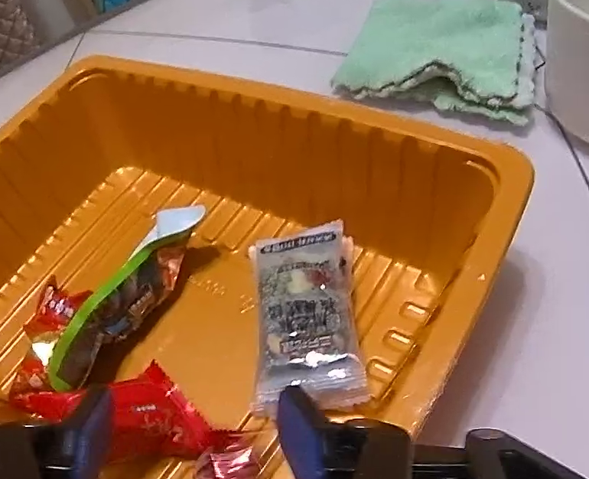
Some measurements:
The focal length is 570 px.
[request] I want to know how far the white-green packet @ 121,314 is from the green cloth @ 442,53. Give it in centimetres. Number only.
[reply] 24.1
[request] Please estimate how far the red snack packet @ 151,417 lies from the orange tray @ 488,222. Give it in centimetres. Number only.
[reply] 14.5
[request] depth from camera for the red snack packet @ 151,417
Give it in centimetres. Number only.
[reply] 20.9
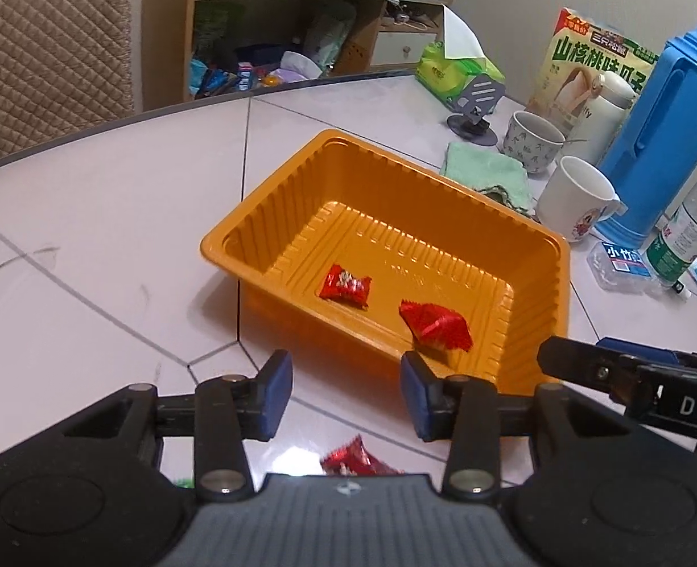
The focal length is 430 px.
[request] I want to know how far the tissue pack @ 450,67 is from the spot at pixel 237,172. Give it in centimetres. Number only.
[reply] 42.5
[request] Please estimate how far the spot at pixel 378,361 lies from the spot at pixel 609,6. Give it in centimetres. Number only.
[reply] 118.2
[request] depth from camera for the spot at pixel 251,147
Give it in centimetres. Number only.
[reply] 47.7
